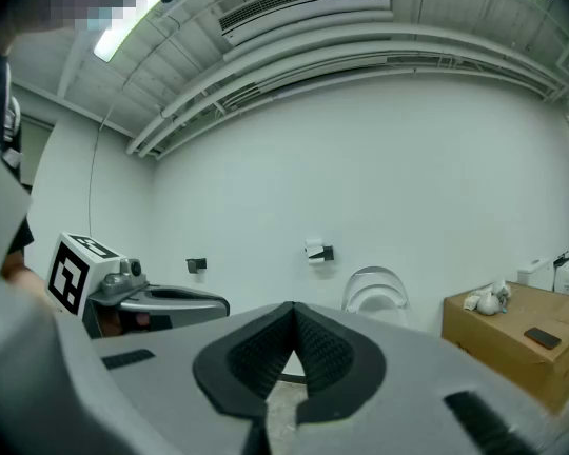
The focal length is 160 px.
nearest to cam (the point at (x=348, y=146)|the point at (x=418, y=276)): the point at (x=418, y=276)
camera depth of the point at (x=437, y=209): 30.6 inches
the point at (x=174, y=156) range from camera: 71.0 inches
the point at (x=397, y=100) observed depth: 35.6 inches
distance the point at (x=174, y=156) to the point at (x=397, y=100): 101.7 inches
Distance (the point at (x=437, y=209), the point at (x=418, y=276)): 18.2 inches
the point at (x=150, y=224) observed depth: 72.4 inches
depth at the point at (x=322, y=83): 41.9 inches
